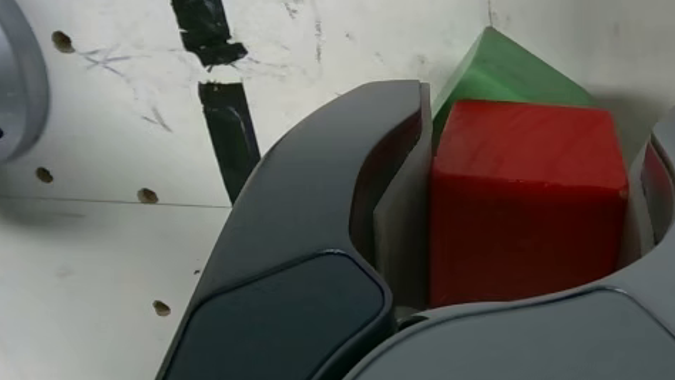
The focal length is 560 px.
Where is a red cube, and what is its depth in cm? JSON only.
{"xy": [529, 188], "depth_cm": 10.9}
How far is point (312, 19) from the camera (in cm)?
18.4
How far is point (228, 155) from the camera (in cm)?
21.6
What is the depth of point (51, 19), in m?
0.203
